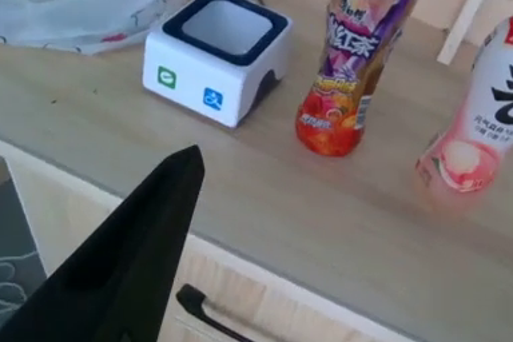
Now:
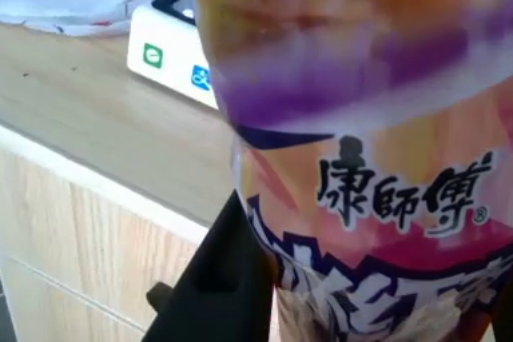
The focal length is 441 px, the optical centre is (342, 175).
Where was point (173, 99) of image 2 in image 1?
[188, 117]
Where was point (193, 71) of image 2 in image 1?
[204, 93]
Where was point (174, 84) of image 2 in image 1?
[188, 103]
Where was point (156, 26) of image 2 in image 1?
[168, 50]
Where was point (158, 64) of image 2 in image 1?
[172, 85]
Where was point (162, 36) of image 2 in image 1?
[173, 60]
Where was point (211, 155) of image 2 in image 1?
[228, 175]
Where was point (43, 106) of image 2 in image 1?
[76, 136]
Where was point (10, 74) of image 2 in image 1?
[41, 103]
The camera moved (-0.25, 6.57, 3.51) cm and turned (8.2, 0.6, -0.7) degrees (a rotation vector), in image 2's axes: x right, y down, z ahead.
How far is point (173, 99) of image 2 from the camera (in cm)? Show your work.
Same point in image 1: (188, 117)
Lens distortion: small
With the camera's turn undone = (188, 117) rotated by (-8.2, -0.6, 0.7) degrees = (185, 178)
Parallax in y = 178 − 99 = 79 px
Pixels from centre = 178 − 175 = 3 px
Depth = (focal length × move down − pixels from centre × move ahead) ÷ parallax = (441 × 6.57 − 3 × 3.51) ÷ 79 = (2897.37 − 10.53) ÷ 79 = 2886.84 ÷ 79 = 36.5 cm
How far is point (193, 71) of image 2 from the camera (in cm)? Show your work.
Same point in image 1: (204, 93)
Lens distortion: small
With the camera's turn undone = (204, 93) rotated by (-8.2, -0.6, 0.7) degrees = (202, 155)
Parallax in y = 155 − 71 = 84 px
Pixels from centre = 155 − 175 = -20 px
Depth = (focal length × move down − pixels from centre × move ahead) ÷ parallax = (441 × 6.57 − (-20) × 3.51) ÷ 84 = (2897.37 − (-70.2)) ÷ 84 = 2967.57 ÷ 84 = 35.3 cm
